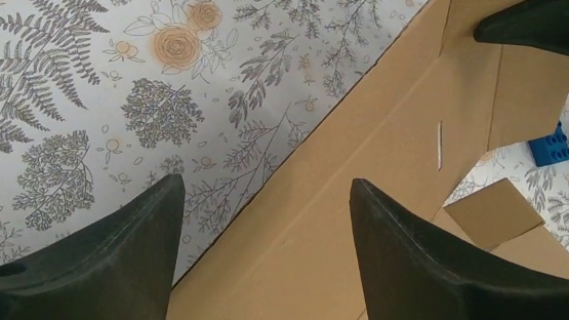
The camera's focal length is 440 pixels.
If the blue brick at x=549, y=148 were shoved to the right across the picture, would it head toward the edge or the middle?
a) the edge b) the middle
Answer: a)
The paper box at x=455, y=97 gets reached by a sideways scan starting at the image centre if the scan goes which way, right or left?
a) right b) left
Answer: a)
